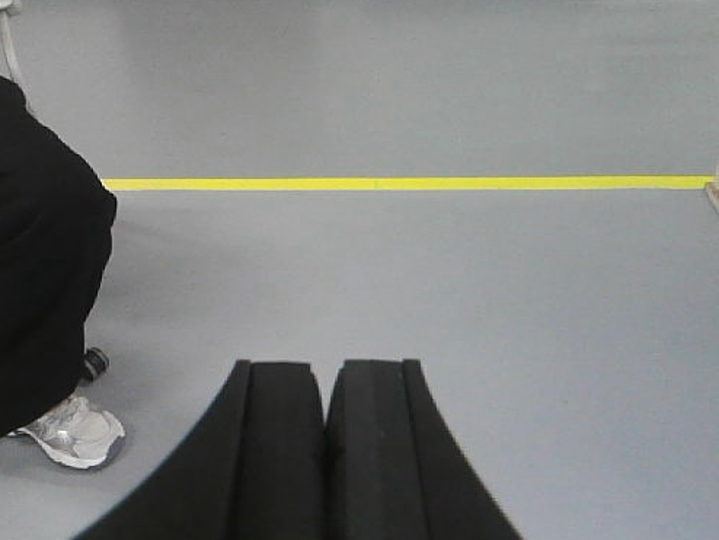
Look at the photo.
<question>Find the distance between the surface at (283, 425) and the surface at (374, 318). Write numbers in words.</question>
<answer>one hundred thirty centimetres</answer>
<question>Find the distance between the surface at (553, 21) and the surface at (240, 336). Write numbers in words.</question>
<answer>one hundred seventy-nine centimetres</answer>
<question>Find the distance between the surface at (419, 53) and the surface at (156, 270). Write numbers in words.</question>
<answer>one hundred twenty-nine centimetres</answer>
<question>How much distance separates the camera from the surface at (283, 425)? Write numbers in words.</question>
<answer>eleven centimetres</answer>
